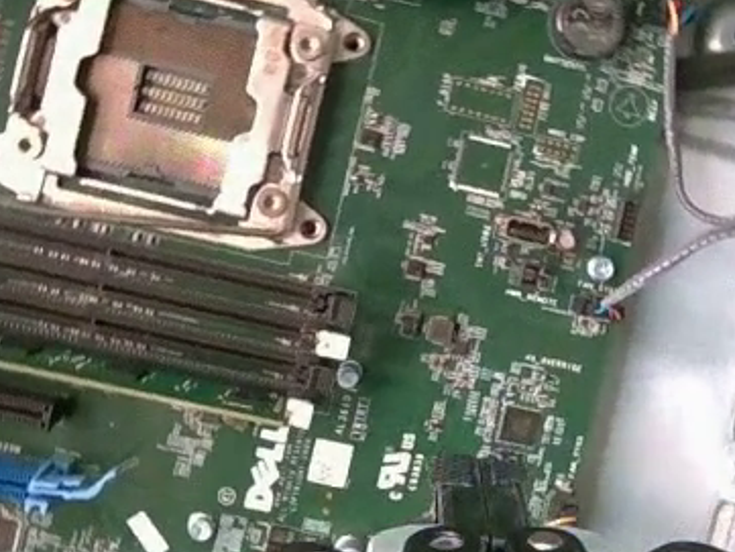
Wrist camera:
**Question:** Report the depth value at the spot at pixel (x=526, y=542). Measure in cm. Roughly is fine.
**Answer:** about 11 cm

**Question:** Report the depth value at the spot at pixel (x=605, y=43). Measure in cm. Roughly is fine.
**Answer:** about 23 cm

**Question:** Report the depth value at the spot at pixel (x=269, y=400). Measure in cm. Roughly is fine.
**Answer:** about 24 cm

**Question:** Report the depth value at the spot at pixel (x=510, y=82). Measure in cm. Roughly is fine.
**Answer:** about 24 cm

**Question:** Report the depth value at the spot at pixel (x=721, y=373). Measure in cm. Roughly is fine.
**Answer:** about 26 cm

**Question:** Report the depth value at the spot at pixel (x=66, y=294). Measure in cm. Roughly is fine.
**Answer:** about 24 cm

